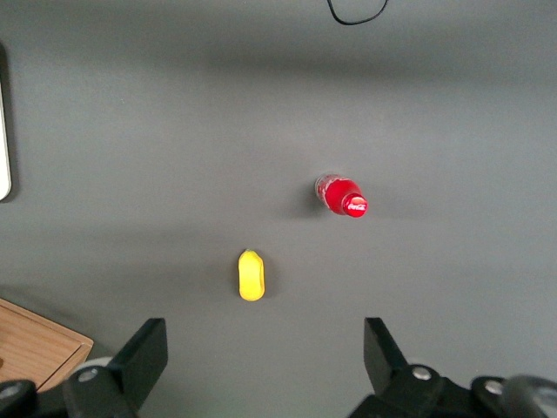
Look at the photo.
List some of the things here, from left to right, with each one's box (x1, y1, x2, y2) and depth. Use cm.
1. yellow plastic object: [238, 250, 265, 301], 56.7 cm
2. red soda bottle: [315, 174, 368, 218], 46.4 cm

